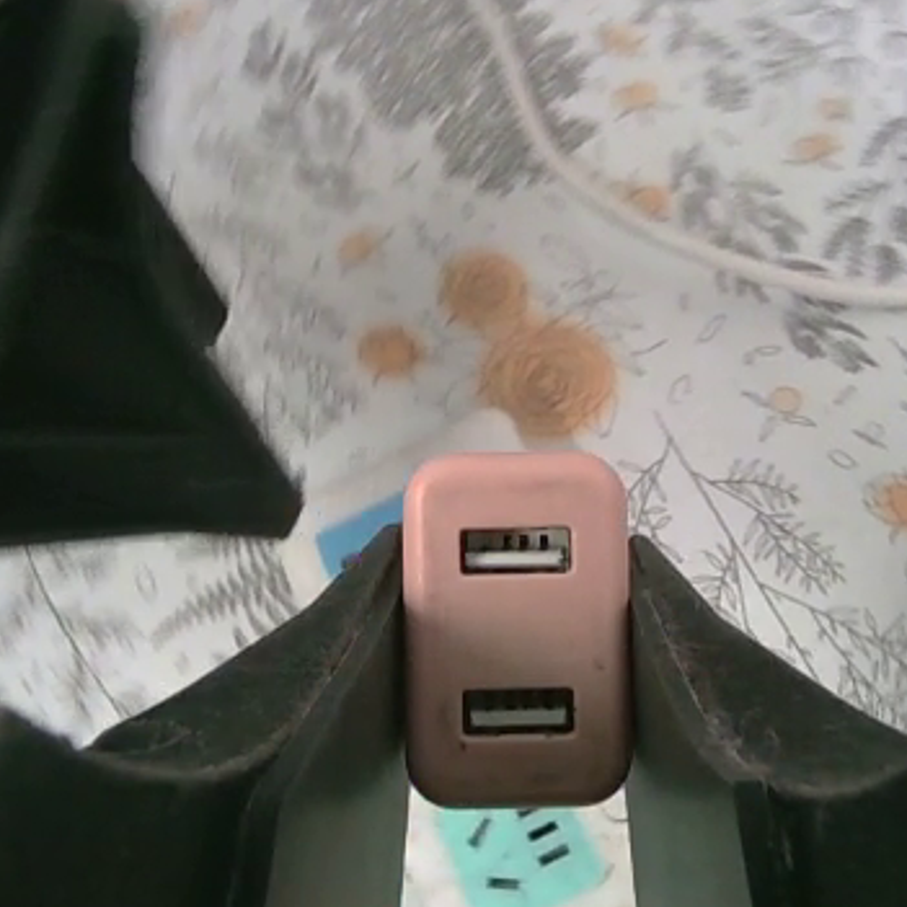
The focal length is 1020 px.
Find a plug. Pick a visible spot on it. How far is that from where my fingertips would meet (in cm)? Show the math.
Where the fingertips would meet: at (520, 555), depth ≈ 14.9 cm
Plug: at (515, 629), depth ≈ 11.0 cm
Ahead = object depth - fingertip depth = 11.0 - 14.9 = -3.9 cm
Right of the fingertips ≈ 0.0 cm
Down from the fingertips ≈ 0.3 cm
Straight-line distance = √(ahead² + right² + down²) = √((-3.9)² + 0.0² + 0.3²) = 3.9 cm
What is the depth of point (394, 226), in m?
0.372
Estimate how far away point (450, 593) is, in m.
0.111
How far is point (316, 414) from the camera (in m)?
0.345
